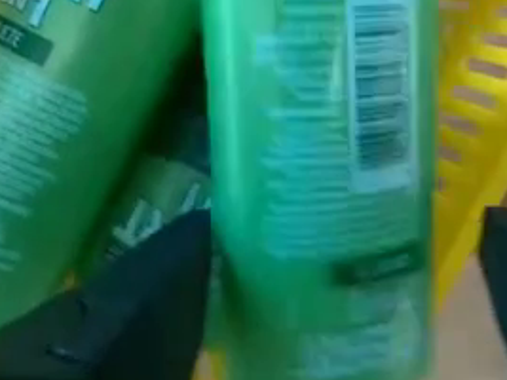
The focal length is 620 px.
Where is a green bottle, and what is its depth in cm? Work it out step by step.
Position in the image: (316, 162)
Endpoints: (211, 195), (430, 195)
Apparent span = 430 - 211 = 219 px
Physical span ~ 3.5 cm
Depth = focal length * physical span / apparent span = 620 * 3.5 / 219 = 9.9 cm
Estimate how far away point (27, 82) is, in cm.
10.3
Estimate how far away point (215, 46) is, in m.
0.09
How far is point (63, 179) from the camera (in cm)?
10.5
